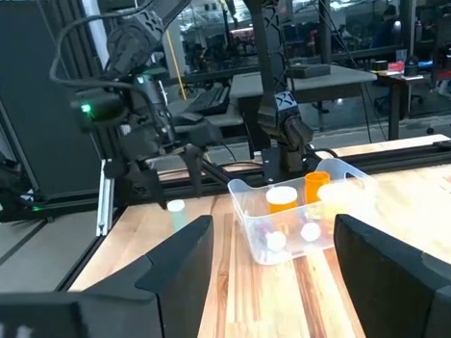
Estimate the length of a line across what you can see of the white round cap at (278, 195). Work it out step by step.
Actual size ≈ 4.4 cm
Edge pixels: (266, 195), (296, 195)
Apparent size = 296 − 266 = 30 px
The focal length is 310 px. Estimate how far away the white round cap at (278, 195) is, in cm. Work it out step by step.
Distance = focal length × actual size / apparent size = 310 × 4.4 / 30 = 45.5 cm
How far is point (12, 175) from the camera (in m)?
0.636
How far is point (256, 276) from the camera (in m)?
0.404
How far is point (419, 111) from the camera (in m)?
3.431
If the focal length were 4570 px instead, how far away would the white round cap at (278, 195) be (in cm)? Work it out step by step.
Distance = focal length × actual size / apparent size = 4570 × 4.4 / 30 = 670.3 cm
